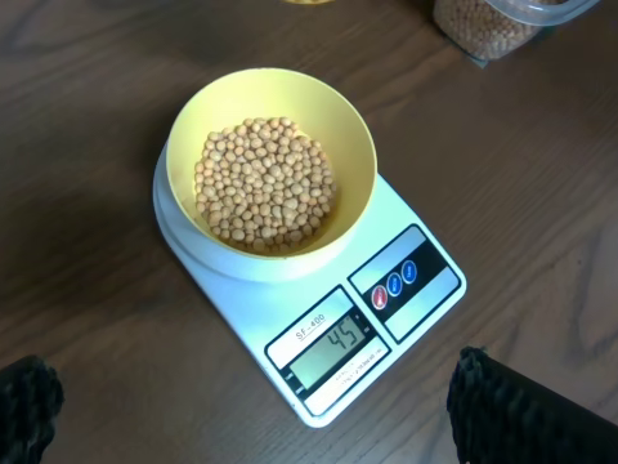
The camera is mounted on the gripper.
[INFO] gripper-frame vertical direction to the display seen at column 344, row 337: down
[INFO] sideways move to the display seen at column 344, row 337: right by 5.8 cm
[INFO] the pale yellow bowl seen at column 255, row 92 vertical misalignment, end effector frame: up by 3.5 cm
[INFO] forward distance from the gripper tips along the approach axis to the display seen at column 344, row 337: 14.3 cm
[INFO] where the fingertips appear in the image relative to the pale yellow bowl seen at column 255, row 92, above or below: below
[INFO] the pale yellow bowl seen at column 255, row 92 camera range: 26.6 cm
